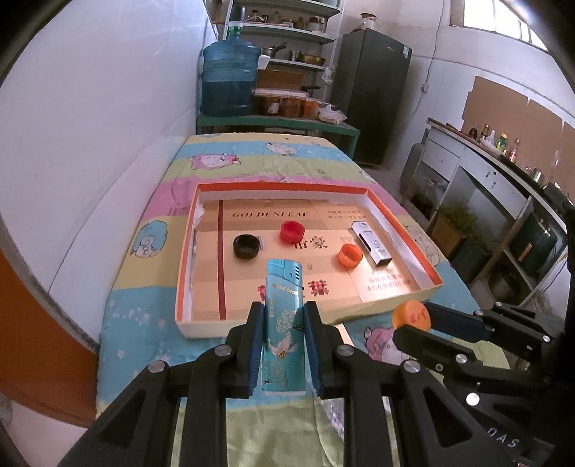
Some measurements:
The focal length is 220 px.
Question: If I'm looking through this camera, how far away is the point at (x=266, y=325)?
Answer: 114 mm

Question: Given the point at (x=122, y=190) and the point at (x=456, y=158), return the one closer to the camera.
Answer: the point at (x=122, y=190)

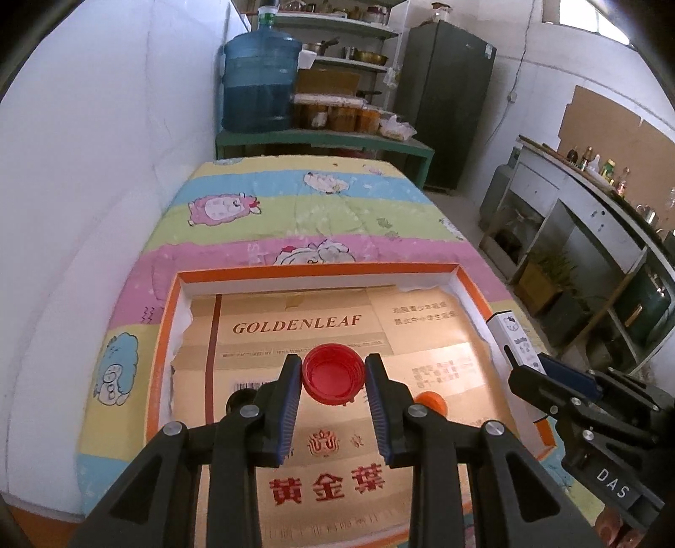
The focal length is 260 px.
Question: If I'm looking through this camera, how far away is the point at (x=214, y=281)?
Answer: 222 mm

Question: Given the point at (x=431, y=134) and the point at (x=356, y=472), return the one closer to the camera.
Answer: the point at (x=356, y=472)

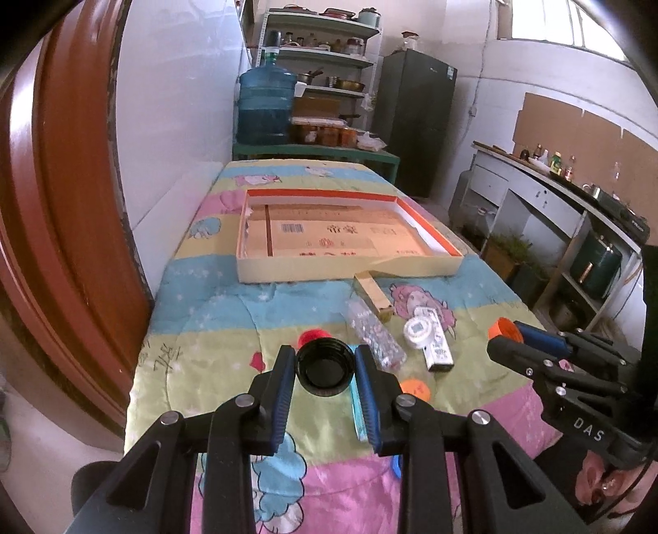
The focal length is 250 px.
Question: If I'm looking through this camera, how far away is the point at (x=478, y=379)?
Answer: 201 mm

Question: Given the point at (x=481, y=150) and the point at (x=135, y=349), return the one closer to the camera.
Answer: the point at (x=135, y=349)

